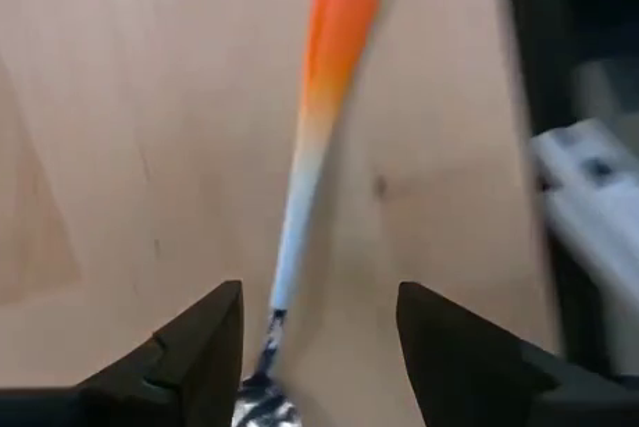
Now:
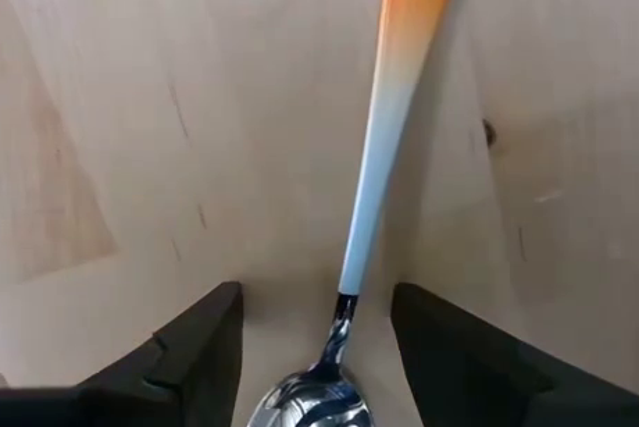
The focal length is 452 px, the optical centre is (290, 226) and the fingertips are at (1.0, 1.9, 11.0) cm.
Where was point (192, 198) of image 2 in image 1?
[149, 234]
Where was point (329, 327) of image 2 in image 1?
[262, 341]
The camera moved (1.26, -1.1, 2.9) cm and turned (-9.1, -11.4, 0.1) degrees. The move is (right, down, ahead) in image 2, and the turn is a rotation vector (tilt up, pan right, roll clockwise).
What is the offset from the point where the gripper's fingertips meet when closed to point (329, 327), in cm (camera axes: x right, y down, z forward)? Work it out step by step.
In image 1: (262, 341)
Lens distortion: small
Without the rotation = (262, 341) rotated by (9.1, 11.4, -0.1) degrees = (352, 267)
Disparity in y = 267 - 327 = -60 px
Pixels from centre = 267 - 226 = 41 px
Depth = (focal length * move down - pixels from centre * move ahead) / disparity = (452 * (-1.1) - 41 * 2.9) / (-60) = (-497.2 - 118.9) / (-60) = -616.1 / (-60) = 10.3 cm
Right of the camera = (x - centre x) * depth / focal length = (329 - 290) * 10.3 / 452 = 0.9 cm
Down from the camera = (y - centre y) * depth / focal length = (327 - 226) * 10.3 / 452 = 2.3 cm
From the fingertips = (right, down, depth) - fingertips = (0.9, 2.3, 10.3) - (1.0, 1.9, 11.0) = (-0.1, 0.4, -0.7) cm
Would closing now pinch that exact spot? yes
